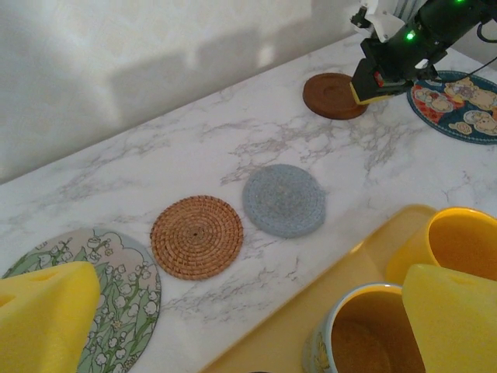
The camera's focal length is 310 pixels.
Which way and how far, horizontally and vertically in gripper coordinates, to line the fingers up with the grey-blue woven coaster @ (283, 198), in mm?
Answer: Right by 40mm / down by 131mm
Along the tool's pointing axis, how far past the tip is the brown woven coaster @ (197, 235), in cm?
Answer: 21.1cm
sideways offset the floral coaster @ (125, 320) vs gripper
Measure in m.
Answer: Left by 0.126m
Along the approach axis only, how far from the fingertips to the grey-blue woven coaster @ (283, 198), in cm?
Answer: 25.9cm
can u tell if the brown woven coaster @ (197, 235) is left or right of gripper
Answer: Left
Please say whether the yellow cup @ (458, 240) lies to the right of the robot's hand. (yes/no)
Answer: Yes
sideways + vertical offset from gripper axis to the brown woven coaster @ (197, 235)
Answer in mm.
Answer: Left by 63mm / down by 153mm
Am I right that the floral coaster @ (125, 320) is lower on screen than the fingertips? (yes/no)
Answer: Yes
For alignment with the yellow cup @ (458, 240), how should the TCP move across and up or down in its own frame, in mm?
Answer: Right by 196mm / down by 113mm
